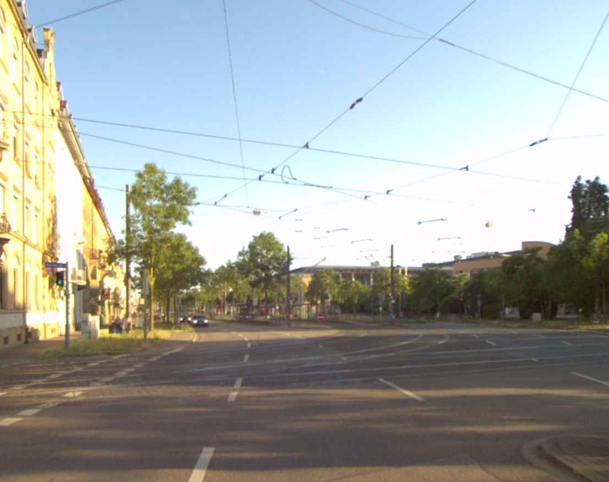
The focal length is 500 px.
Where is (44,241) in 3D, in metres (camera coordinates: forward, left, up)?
(28.54, 15.33, -0.05)

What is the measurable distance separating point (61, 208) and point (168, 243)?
459 inches

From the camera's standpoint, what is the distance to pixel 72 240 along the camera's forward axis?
130ft

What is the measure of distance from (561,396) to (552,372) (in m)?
4.50

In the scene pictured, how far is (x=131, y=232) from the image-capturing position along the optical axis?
29.2 meters

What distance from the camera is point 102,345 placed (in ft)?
71.2

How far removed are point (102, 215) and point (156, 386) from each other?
204ft

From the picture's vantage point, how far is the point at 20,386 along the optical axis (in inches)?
424

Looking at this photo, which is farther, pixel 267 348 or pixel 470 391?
pixel 267 348

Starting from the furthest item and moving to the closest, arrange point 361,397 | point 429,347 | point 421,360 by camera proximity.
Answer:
1. point 429,347
2. point 421,360
3. point 361,397

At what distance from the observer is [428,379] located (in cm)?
1289

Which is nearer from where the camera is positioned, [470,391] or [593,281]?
[470,391]

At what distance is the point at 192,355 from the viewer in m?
18.0

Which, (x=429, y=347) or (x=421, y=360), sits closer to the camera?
(x=421, y=360)

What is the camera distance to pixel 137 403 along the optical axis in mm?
8730

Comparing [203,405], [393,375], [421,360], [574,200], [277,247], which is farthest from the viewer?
[277,247]

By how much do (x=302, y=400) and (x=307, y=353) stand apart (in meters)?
11.2

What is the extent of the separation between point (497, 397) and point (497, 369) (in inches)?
215

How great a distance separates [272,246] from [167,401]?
50.3m

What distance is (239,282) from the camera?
76055 mm

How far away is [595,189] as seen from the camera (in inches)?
2129

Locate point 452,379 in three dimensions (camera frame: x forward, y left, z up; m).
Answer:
(12.92, -3.80, -3.63)

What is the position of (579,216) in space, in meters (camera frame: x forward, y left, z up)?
(54.14, -27.89, 2.16)
